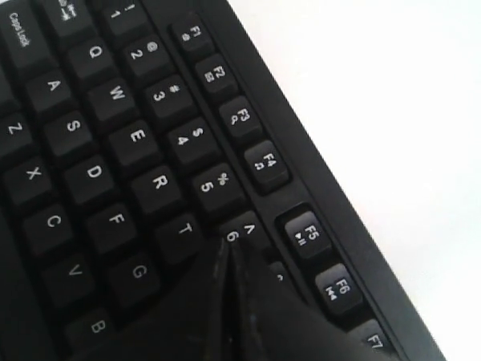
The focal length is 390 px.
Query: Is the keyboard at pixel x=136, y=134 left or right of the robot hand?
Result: Confirmed: left.
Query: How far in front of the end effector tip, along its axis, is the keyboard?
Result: The keyboard: 1.5 inches.
